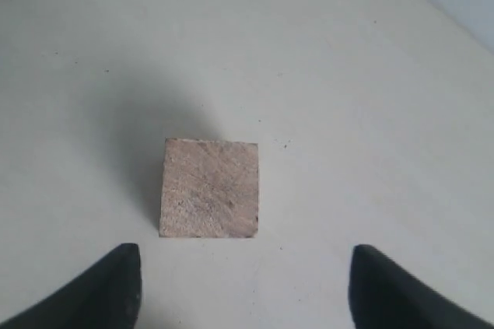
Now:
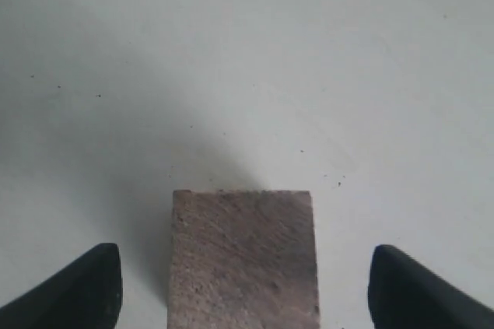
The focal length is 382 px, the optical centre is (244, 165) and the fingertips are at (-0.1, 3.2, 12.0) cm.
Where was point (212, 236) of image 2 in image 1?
[191, 170]
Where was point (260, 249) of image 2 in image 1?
[222, 179]
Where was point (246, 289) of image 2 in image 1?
[211, 204]
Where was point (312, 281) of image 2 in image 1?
[255, 201]
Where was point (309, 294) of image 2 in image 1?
[252, 209]
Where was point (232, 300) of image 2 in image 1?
[202, 211]
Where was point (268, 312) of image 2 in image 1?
[225, 219]
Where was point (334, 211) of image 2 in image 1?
[281, 164]
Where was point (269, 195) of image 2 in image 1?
[230, 144]
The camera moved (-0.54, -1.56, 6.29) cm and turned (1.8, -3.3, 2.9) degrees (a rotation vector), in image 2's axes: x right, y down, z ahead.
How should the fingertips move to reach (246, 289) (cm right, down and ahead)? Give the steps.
In image 1: (211, 204)
Lens distortion: small
Without the rotation = (211, 204) rotated by (-1.8, 3.3, -2.9) degrees = (235, 217)
Parallax in y = 217 - 289 = -72 px
Pixels from centre = 217 - 165 = 52 px
Depth = (focal length * move down - pixels from centre * move ahead) / parallax = (382 * (-1.56) - 52 * 6.29) / (-72) = (-595.92 - 327.08) / (-72) = -923 / (-72) = 12.8 cm
Right of the camera = (x - centre x) * depth / focal length = (246 - 244) * 12.8 / 382 = 0.1 cm
Down from the camera = (y - centre y) * depth / focal length = (289 - 165) * 12.8 / 382 = 4.2 cm
Offset = (right, down, depth) - fingertips = (0.1, 4.2, 12.8) - (-0.1, 3.2, 12.0) = (0.2, 1.0, 0.8) cm
Would closing now pinch that exact spot? maybe
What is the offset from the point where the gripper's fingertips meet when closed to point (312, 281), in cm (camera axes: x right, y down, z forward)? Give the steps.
In image 1: (255, 201)
Lens distortion: small
Without the rotation = (255, 201) rotated by (-1.8, 3.3, -2.9) degrees = (279, 212)
Parallax in y = 212 - 281 = -69 px
Pixels from centre = 212 - 165 = 47 px
Depth = (focal length * move down - pixels from centre * move ahead) / parallax = (382 * (-1.56) - 47 * 6.29) / (-69) = (-595.92 - 295.63) / (-69) = -891.55 / (-69) = 12.9 cm
Right of the camera = (x - centre x) * depth / focal length = (312 - 244) * 12.9 / 382 = 2.3 cm
Down from the camera = (y - centre y) * depth / focal length = (281 - 165) * 12.9 / 382 = 3.9 cm
Offset = (right, down, depth) - fingertips = (2.3, 3.9, 12.9) - (-0.1, 3.2, 12.0) = (2.4, 0.7, 0.9) cm
Would closing now pinch that exact spot? maybe
